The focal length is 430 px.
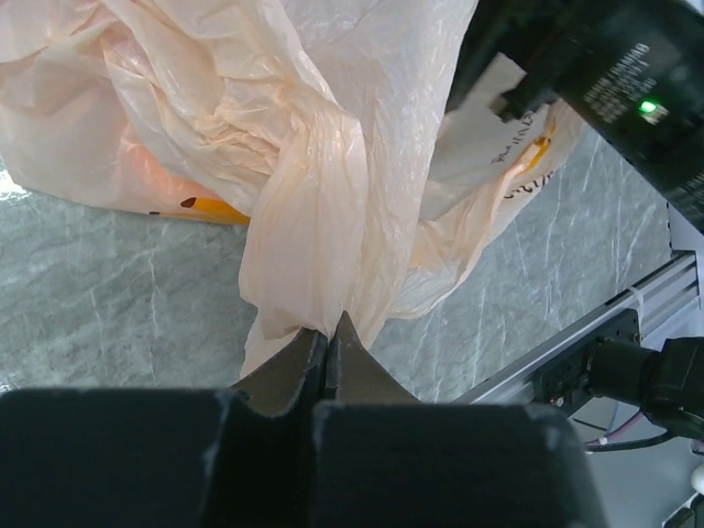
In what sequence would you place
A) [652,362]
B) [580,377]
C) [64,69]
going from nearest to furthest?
[64,69] < [652,362] < [580,377]

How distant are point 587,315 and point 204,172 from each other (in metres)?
0.453

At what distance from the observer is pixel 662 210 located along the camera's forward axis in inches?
22.45

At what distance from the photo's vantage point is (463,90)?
0.656 ft

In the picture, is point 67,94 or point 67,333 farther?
point 67,333

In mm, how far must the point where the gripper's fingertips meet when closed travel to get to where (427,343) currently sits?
232

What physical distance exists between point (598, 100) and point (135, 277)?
0.826 feet

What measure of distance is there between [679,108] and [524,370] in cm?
31.6

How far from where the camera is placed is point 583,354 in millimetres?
472

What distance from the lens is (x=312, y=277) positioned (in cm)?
13.5

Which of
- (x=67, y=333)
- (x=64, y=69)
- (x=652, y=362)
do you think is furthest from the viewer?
(x=652, y=362)

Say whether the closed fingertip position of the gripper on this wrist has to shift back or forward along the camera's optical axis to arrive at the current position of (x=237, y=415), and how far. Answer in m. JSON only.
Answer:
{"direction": "back", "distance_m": 0.110}

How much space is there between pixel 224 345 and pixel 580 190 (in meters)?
0.406

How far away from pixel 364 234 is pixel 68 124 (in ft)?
0.554

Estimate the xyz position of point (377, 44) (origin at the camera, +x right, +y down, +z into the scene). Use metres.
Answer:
(0.009, -0.077, 0.147)

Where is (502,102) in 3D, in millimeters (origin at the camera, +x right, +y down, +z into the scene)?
(73, -79, 207)

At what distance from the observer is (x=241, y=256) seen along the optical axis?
10.90 inches

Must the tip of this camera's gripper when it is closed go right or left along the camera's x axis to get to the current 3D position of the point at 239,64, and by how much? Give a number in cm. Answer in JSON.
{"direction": "left", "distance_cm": 3.9}

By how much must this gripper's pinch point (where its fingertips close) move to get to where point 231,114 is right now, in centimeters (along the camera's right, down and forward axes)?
(-4.6, -8.4, 3.7)

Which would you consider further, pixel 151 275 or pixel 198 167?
pixel 151 275

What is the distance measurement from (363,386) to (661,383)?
0.437 metres

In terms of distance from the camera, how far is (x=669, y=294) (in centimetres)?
59.1

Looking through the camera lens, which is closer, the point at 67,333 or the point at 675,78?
the point at 675,78

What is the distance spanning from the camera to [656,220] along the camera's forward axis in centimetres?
56.3

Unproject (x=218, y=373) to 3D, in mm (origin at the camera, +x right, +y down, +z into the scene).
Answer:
(-84, 68, 274)

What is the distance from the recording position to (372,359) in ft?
0.324

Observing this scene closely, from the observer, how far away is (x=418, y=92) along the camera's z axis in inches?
5.79
